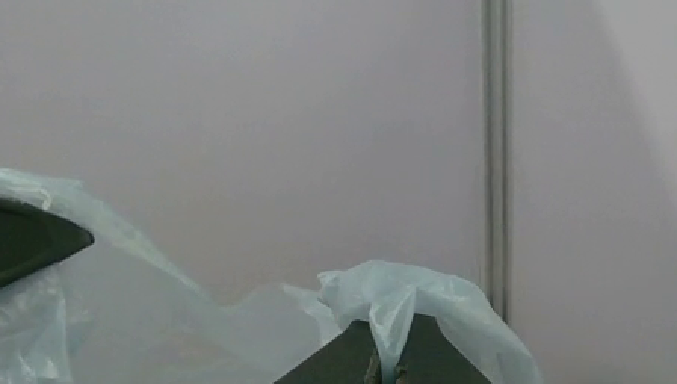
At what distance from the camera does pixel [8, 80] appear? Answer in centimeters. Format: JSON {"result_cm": 68.8}
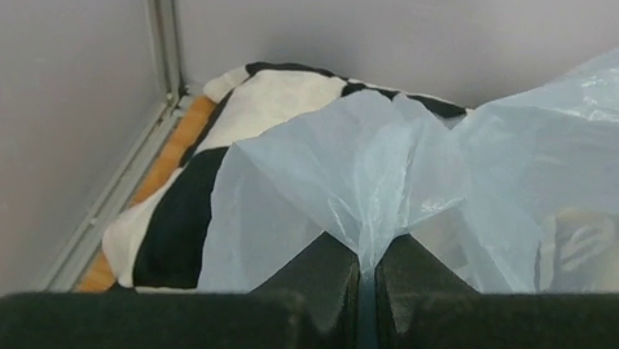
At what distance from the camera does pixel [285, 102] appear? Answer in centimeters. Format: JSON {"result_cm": 62.7}
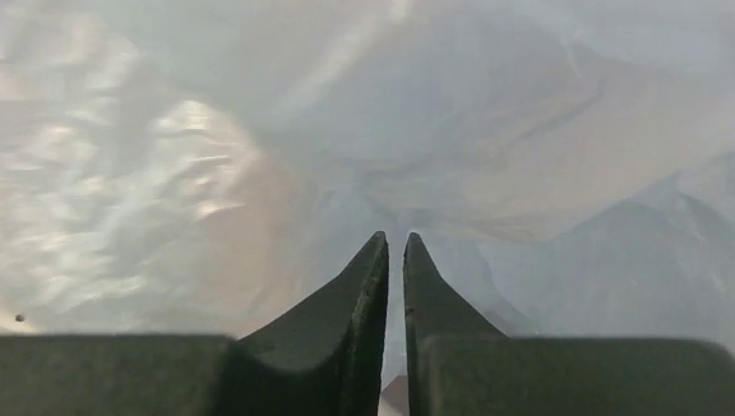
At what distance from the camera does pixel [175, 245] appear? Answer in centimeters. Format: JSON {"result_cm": 29.5}
